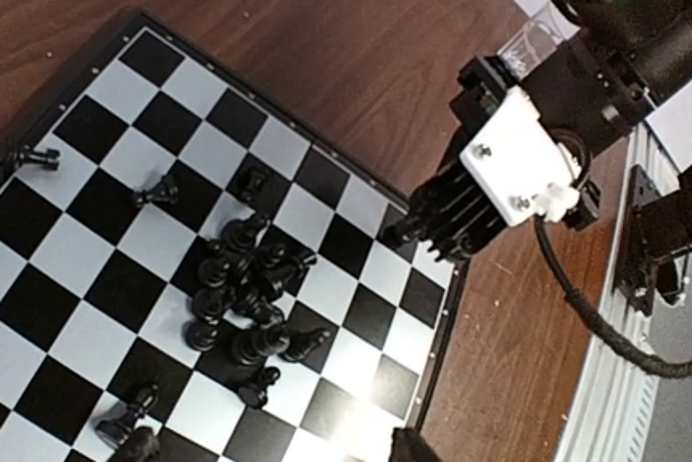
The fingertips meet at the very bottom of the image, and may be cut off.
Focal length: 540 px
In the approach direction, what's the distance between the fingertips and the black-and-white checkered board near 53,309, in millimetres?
The black-and-white checkered board near 53,309 is 124 mm ahead.

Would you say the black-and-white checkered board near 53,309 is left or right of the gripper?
I'm going with left.

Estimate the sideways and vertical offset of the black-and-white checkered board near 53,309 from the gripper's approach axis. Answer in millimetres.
It's 104 mm left and 68 mm down in the gripper's frame.

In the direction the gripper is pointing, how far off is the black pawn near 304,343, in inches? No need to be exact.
Still 6 in.

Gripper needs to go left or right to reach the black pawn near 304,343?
Should be right.

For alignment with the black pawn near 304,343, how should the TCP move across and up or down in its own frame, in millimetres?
The sideways and vertical offset from the gripper's axis to the black pawn near 304,343 is 15 mm right and 102 mm down.

